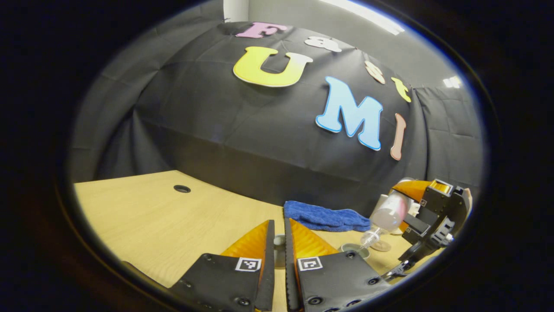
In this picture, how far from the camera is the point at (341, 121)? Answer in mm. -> 548
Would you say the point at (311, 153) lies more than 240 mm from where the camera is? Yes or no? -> Yes.
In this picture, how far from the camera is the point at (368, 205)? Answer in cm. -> 57.4
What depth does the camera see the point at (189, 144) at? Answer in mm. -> 485
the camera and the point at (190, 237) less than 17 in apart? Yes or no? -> Yes.
